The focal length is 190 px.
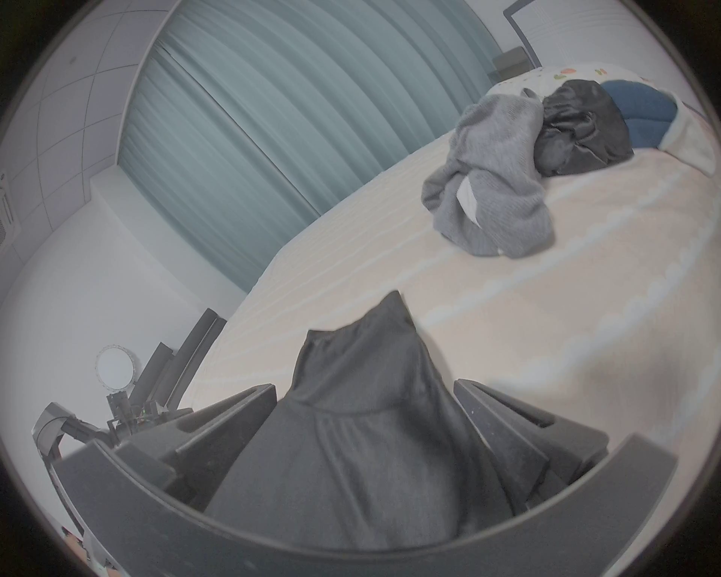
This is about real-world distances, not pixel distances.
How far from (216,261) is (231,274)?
247 millimetres

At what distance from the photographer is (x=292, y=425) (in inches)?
6.97

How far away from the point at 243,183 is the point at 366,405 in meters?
1.831

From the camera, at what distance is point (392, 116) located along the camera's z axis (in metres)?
0.919

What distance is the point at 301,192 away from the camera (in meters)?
1.356

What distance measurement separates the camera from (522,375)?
9.5 centimetres

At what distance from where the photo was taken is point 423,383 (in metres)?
0.126

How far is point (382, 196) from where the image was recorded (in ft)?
2.012

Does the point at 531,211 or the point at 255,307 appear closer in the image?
the point at 531,211

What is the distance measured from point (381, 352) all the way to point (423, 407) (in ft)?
0.186

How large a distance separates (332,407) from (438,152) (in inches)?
31.85

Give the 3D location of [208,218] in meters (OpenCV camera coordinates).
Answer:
(-1.547, -0.727, 1.623)

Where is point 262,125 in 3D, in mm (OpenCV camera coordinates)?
(-672, -1134, 1012)

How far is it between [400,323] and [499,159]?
0.177 m

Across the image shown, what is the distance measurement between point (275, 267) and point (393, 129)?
3.600 feet

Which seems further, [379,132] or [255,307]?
[379,132]

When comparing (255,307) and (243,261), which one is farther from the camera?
(243,261)

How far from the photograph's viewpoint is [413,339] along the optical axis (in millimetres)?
148

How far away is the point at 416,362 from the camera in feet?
0.448

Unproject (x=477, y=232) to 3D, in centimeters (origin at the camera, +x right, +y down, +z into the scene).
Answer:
(12.3, -5.9, 18.0)

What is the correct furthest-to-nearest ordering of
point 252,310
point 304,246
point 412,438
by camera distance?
point 304,246
point 252,310
point 412,438

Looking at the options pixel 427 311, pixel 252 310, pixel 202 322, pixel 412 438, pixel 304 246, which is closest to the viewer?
pixel 412 438

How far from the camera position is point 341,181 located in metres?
1.260
